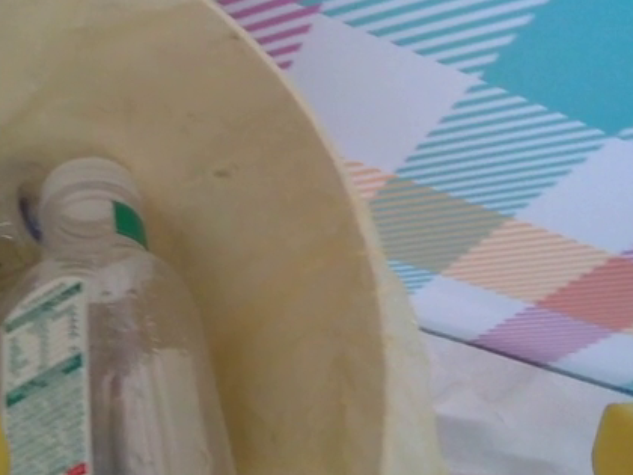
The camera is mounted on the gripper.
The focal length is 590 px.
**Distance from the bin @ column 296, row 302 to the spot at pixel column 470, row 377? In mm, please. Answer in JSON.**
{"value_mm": 381}

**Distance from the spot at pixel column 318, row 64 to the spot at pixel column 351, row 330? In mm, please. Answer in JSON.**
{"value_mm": 181}

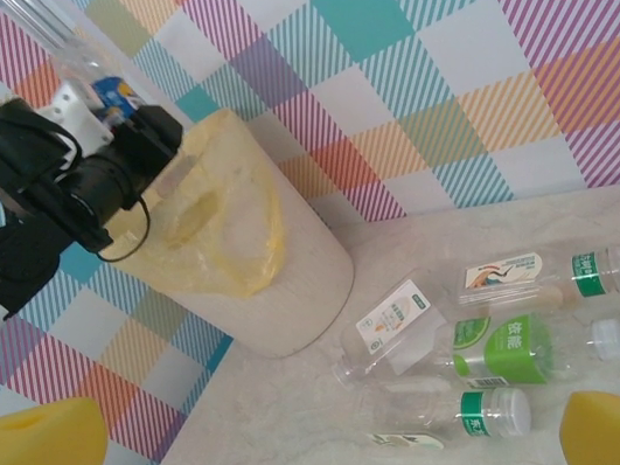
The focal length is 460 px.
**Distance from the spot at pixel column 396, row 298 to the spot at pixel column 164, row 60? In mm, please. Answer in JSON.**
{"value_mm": 495}

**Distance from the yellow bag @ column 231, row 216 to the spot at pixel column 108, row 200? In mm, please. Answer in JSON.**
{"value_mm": 148}

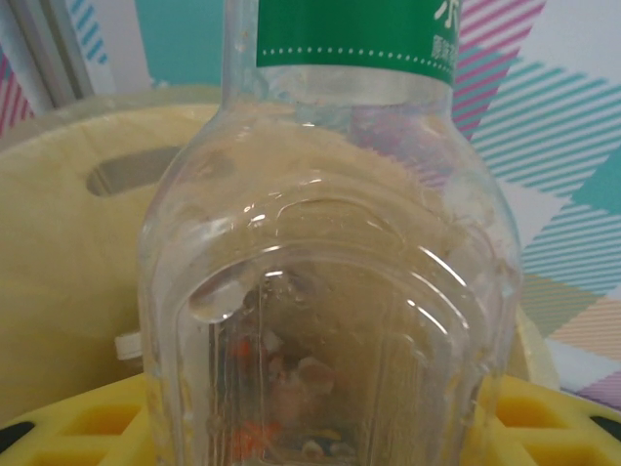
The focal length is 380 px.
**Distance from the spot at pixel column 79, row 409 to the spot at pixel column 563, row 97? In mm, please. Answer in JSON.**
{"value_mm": 289}

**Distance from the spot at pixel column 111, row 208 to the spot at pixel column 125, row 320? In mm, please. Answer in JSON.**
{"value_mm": 92}

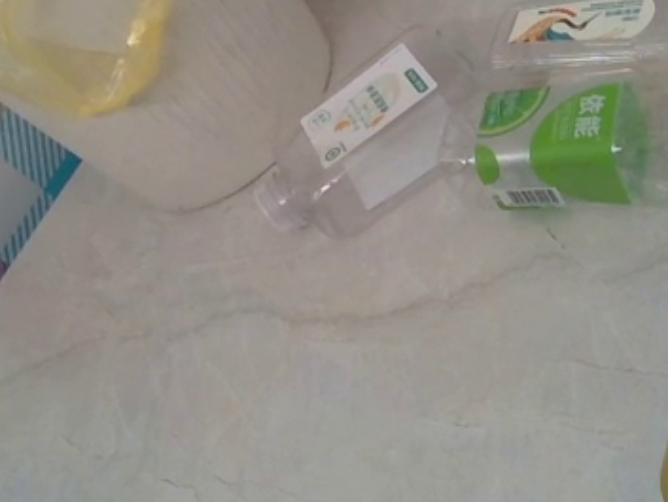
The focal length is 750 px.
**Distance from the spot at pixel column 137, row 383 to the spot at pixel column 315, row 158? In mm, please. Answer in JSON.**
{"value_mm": 208}

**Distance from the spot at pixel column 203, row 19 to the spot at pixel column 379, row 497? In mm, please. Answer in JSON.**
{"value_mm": 309}

